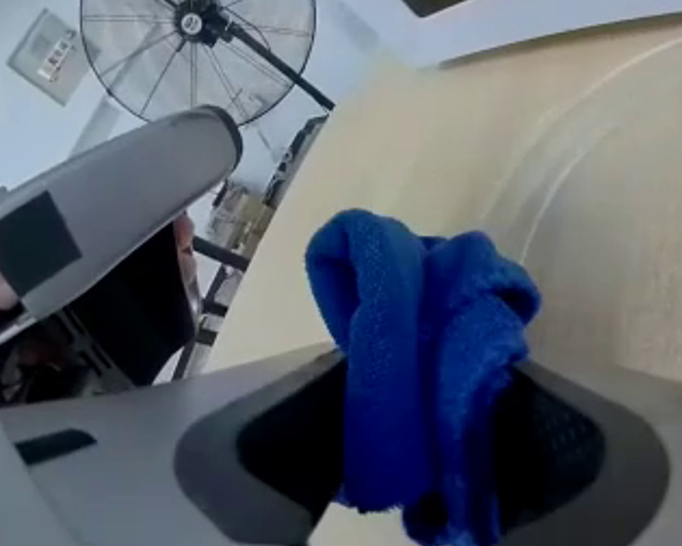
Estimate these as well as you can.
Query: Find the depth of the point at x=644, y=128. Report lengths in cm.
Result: 9.0 cm
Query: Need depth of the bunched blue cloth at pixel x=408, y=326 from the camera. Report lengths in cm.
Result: 8.4 cm
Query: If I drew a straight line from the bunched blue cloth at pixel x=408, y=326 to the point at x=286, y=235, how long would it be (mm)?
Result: 262 mm
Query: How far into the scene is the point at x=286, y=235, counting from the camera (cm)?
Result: 33.2 cm
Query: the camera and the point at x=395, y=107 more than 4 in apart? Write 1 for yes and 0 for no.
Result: 1
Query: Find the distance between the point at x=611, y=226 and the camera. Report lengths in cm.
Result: 9.7 cm
